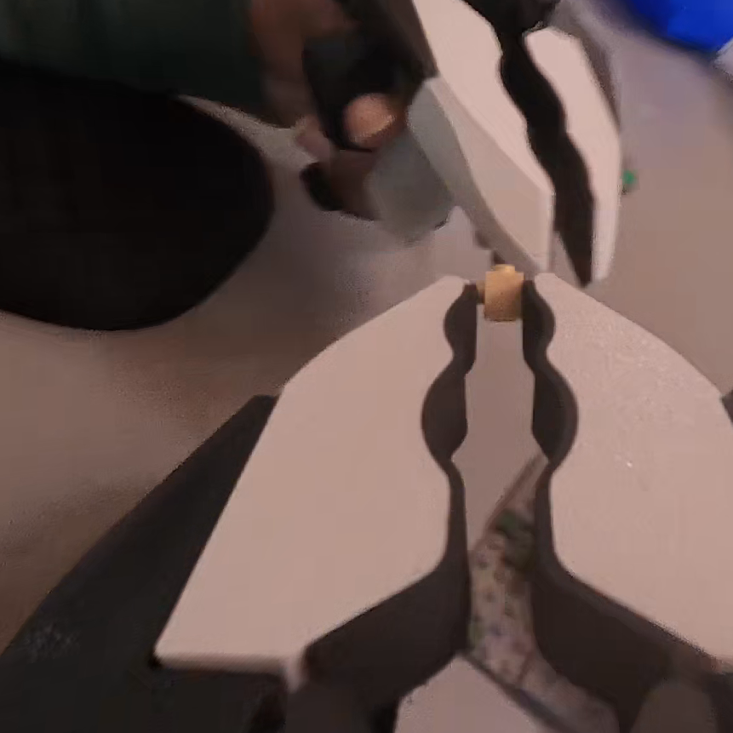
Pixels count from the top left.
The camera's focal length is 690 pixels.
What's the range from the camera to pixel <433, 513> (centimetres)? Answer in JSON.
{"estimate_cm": 7.9}
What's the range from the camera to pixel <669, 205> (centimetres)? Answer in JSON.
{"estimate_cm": 40.5}
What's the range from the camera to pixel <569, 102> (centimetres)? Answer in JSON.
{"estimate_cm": 18.7}
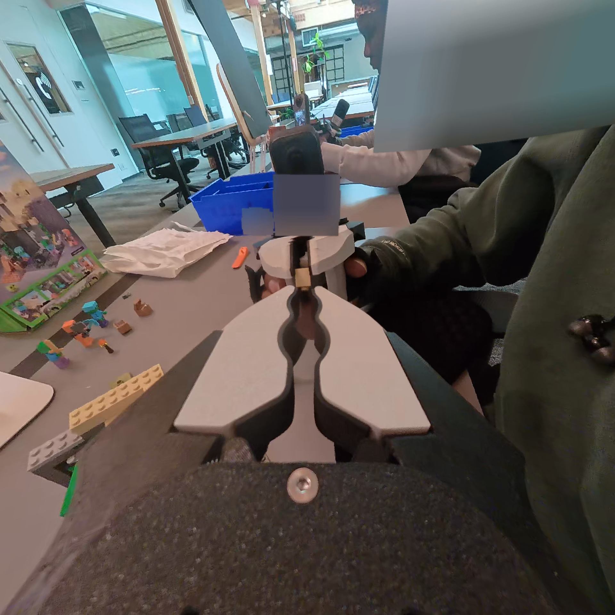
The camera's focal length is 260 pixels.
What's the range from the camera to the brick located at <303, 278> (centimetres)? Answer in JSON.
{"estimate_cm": 13.6}
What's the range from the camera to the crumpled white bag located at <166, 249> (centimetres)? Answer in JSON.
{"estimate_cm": 53.5}
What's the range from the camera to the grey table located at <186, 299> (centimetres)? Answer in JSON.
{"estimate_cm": 45.8}
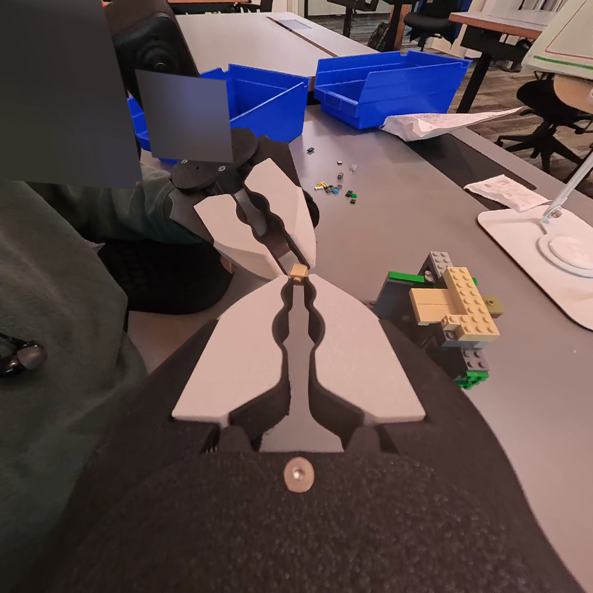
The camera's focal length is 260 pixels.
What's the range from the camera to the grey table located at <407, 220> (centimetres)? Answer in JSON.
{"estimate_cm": 40.5}
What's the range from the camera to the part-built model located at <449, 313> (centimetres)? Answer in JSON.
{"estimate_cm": 19.6}
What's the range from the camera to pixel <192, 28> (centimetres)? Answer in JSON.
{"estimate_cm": 107.5}
